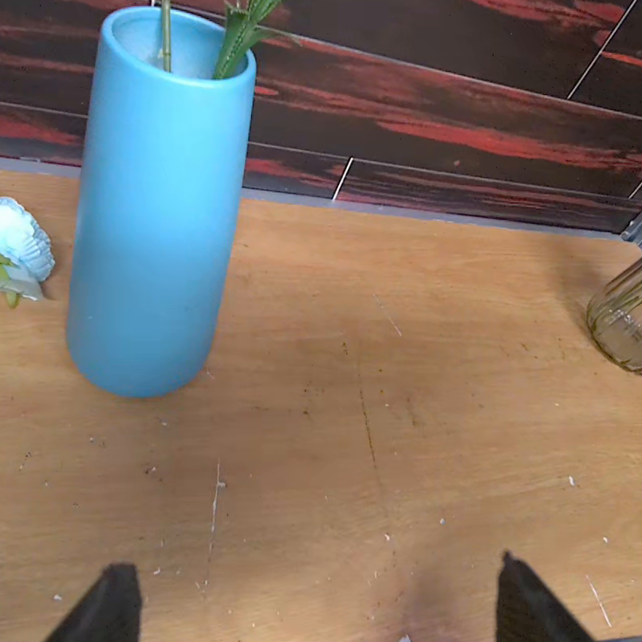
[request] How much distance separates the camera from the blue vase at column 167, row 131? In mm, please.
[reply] approximately 245mm
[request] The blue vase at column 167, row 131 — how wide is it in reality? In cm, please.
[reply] approximately 8.2cm
